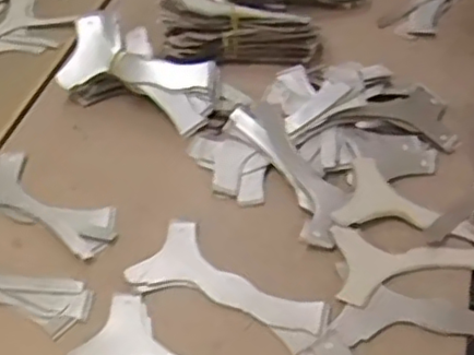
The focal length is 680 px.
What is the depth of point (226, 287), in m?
0.628
